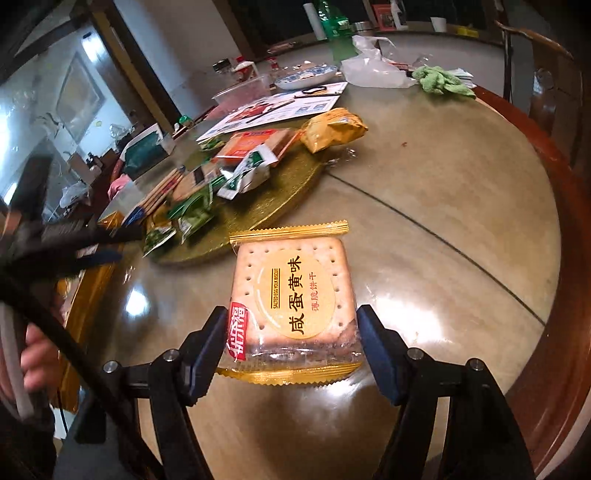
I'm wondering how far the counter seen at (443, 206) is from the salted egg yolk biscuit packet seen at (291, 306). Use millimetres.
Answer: 162 millimetres
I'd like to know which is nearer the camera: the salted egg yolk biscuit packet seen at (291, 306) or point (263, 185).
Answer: The salted egg yolk biscuit packet seen at (291, 306)
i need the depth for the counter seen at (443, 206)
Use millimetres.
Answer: 170 millimetres
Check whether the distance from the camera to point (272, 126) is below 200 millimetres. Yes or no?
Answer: No
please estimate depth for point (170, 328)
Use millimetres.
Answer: 197 millimetres
